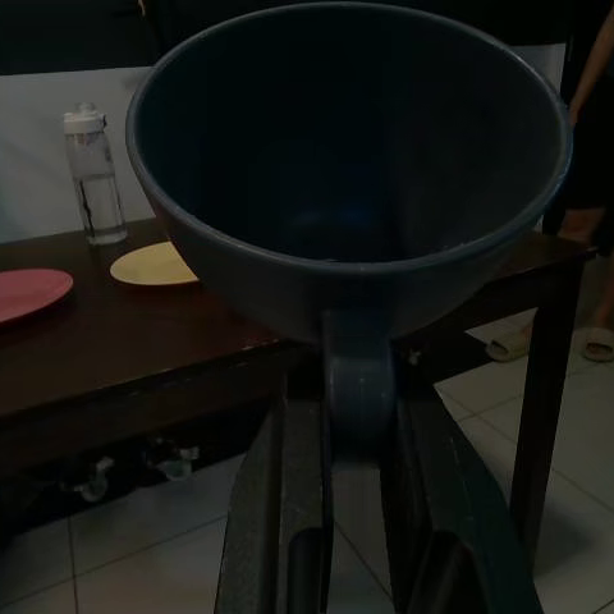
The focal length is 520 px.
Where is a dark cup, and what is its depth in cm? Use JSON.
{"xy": [344, 160], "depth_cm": 16.5}
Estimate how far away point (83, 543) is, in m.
1.135
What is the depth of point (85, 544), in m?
1.130
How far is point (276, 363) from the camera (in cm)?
54.1
